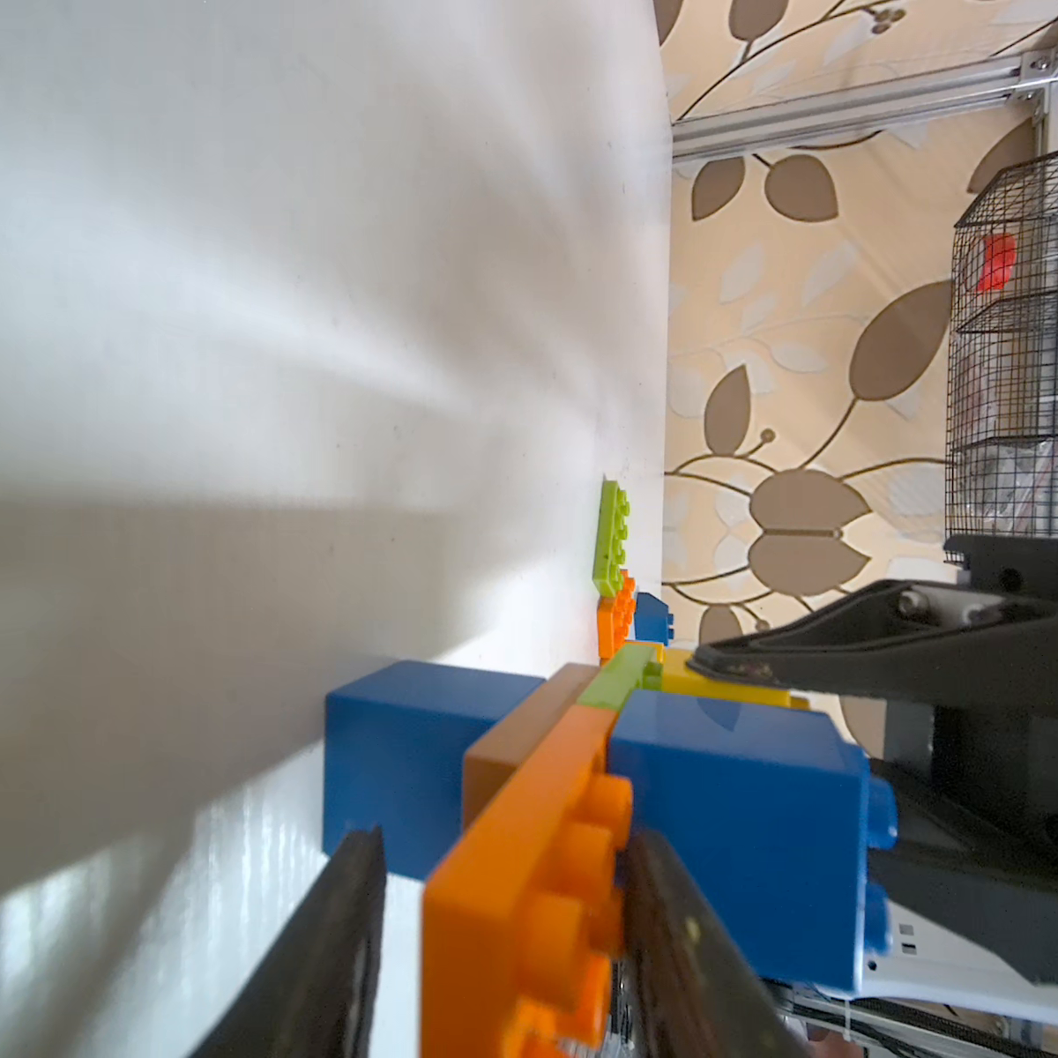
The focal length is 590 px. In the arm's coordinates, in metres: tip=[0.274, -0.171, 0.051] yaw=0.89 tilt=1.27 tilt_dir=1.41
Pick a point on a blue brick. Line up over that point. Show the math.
Blue brick: at (402, 721)
Where the gripper would land: (285, 818)
Offset right in the picture ≈ 0.014 m
Offset up in the picture ≈ 0.015 m
Picture right, in the arm's axes = (cos(yaw), sin(yaw)) = (cos(0.89), sin(0.89)) = (0.629, 0.777)
Picture up, in the arm's axes = (-sin(yaw), cos(yaw)) = (-0.777, 0.629)
Move = offset right × picture right + offset up × picture up = 0.014 × (0.629, 0.777) + 0.015 × (-0.777, 0.629) = (-0.003, 0.020) m
Goal = tip + move = (0.274, -0.171) + (-0.003, 0.020) = (0.271, -0.151) m
Distance to move = √((-0.003)² + 0.020²) = 0.02022 m
Already lined up (within 0.02 m)? 0.02022 ≥ 0.02, so no
